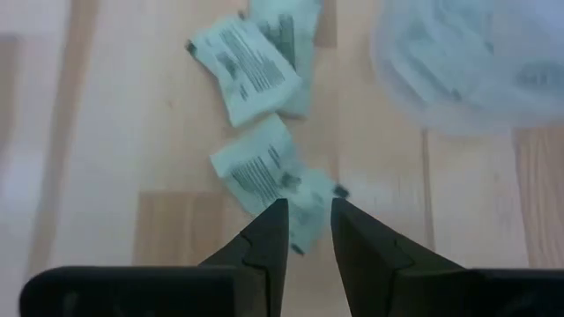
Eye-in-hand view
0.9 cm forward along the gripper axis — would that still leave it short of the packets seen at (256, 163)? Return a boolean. True
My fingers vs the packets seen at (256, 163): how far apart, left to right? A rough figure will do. 2 cm left
